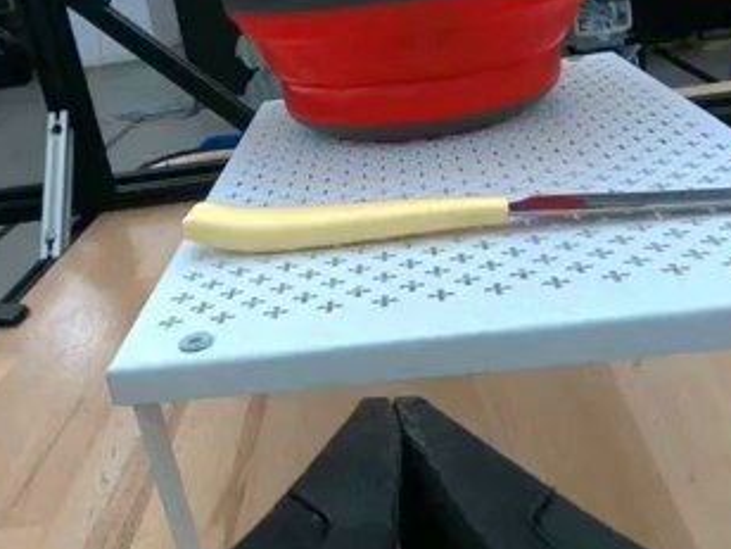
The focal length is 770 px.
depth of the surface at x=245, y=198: 0.313 metres.
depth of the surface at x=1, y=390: 0.474 metres.
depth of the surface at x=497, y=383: 0.420 metres.
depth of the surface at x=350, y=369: 0.202 metres.
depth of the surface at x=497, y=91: 0.337 metres.
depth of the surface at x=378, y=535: 0.065 metres.
